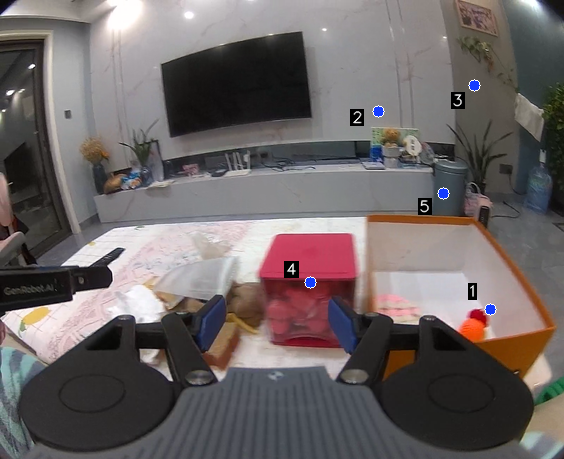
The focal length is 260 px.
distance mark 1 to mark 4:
29 centimeters
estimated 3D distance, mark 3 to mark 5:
100 centimeters
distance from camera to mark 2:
166 centimeters
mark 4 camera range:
30 centimeters
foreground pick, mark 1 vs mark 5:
mark 1
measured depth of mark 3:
137 centimeters
